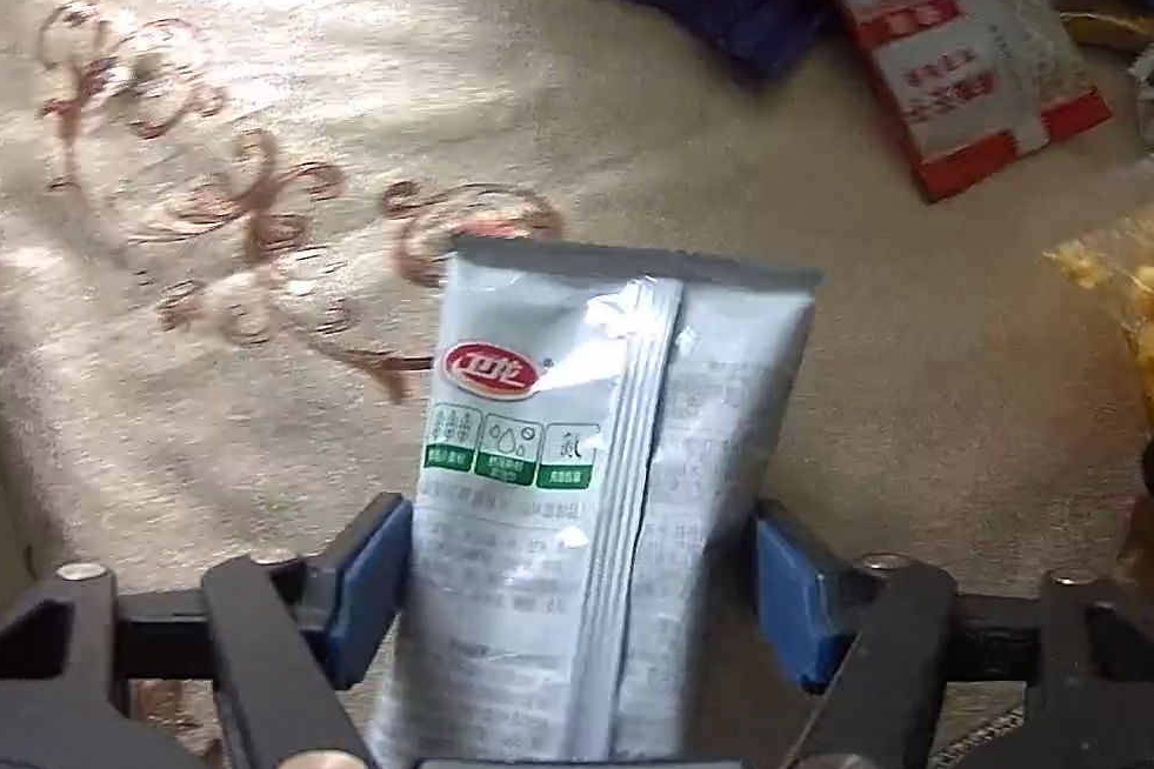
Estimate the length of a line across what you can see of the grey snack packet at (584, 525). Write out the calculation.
True size ≈ 5.2 cm
Endpoints: (409, 500), (727, 546)
Apparent size = sqrt((727 - 409)^2 + (546 - 500)^2) = 321 px
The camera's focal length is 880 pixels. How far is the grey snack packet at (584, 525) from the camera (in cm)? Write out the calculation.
Distance = focal length * true size / apparent size = 880 * 5.2 / 321 = 14.3 cm
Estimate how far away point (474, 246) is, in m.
0.155
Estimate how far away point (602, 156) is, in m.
0.189
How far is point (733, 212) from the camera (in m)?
0.185
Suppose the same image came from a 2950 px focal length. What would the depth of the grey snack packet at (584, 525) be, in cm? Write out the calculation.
Distance = focal length * true size / apparent size = 2950 * 5.2 / 321 = 47.8 cm
